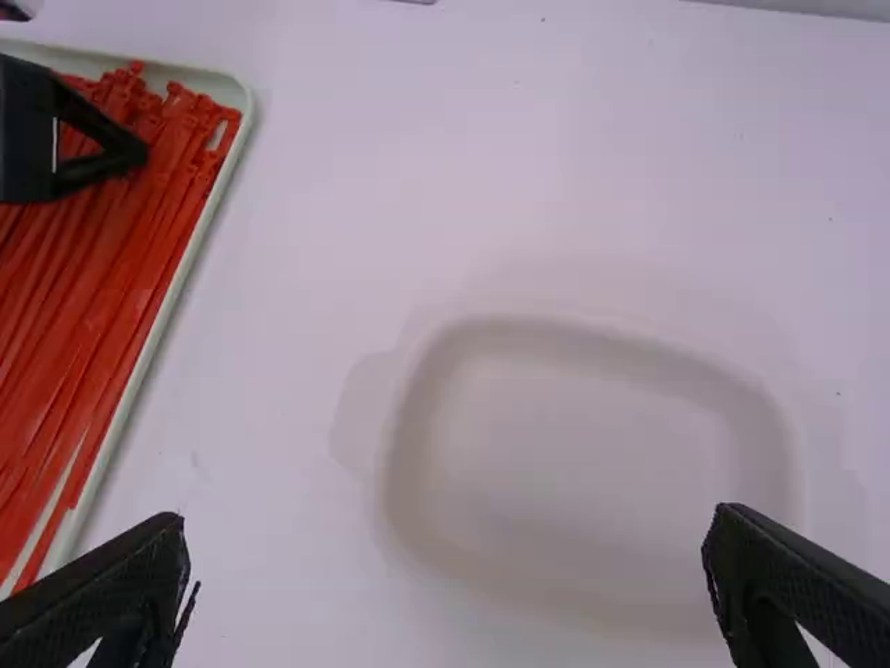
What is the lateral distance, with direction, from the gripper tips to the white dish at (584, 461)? 7.1 cm right.
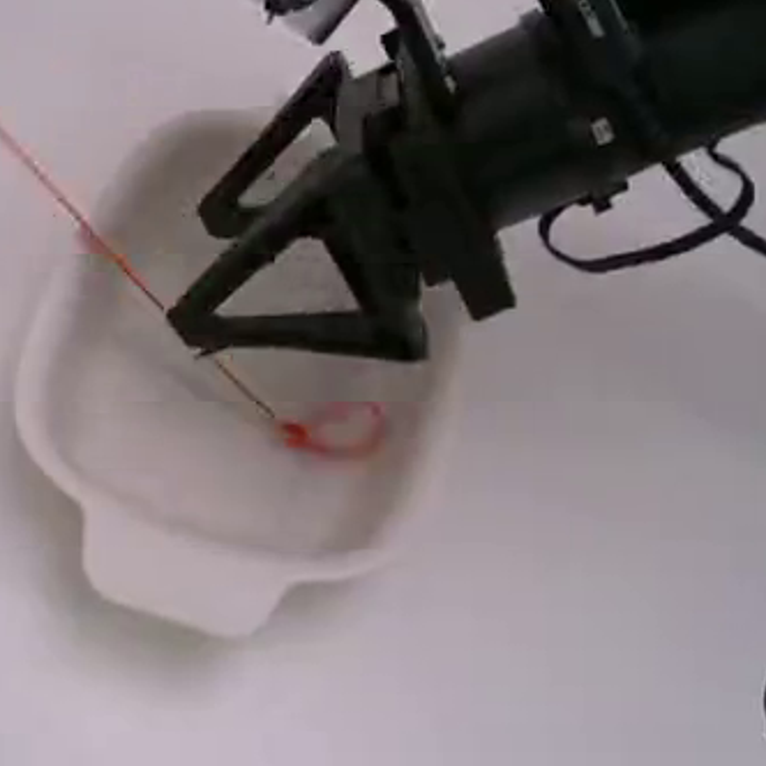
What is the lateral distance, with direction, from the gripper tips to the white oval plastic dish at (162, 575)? 4.9 cm left.
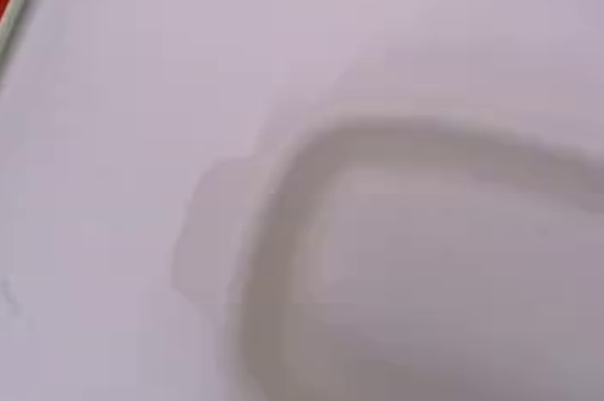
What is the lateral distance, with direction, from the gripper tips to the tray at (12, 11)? 14.9 cm left.
